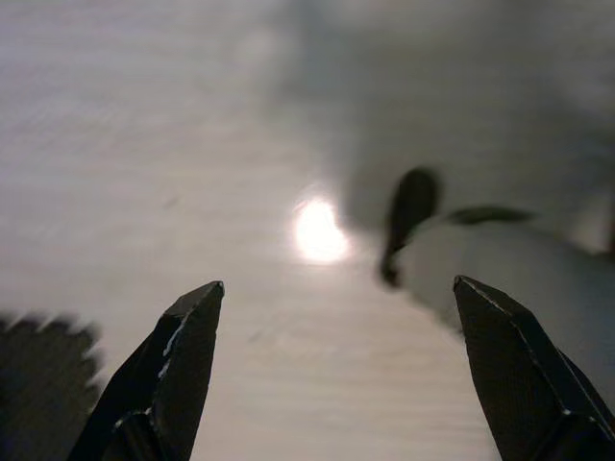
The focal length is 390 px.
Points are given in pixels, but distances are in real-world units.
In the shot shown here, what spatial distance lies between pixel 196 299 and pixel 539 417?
0.08m

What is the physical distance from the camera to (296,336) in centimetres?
65.6

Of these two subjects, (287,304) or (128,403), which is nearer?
(128,403)

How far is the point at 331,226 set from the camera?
2.008ft

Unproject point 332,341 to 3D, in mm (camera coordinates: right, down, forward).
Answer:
(37, 189, 658)

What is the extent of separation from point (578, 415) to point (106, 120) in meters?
0.70

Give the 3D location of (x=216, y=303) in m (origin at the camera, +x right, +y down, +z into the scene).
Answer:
(-0.026, 0.020, 0.107)

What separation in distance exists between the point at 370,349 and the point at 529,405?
0.61 metres

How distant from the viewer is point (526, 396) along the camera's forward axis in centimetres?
7.5

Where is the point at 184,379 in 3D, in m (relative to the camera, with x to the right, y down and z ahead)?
(-0.026, 0.031, 0.080)

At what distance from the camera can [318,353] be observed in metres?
0.66

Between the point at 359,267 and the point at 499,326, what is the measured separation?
0.55m

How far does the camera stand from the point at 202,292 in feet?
0.33

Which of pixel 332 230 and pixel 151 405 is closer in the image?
pixel 151 405

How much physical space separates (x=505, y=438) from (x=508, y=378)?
14 mm

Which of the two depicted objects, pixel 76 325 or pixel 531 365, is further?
pixel 76 325

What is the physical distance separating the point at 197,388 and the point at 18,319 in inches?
30.86

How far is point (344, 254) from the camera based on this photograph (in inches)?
24.35

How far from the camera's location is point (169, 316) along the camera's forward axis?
8.4cm

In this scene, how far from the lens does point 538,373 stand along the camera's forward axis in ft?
0.24

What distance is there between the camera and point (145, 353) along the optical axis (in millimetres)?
75
